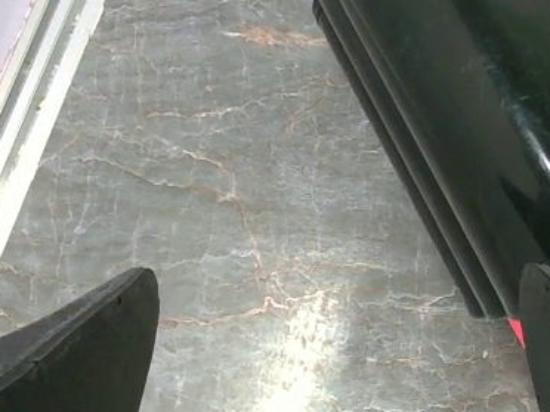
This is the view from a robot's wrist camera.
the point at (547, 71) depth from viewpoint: 0.18 m
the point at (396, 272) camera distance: 0.36 m
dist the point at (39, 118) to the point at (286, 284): 0.19 m
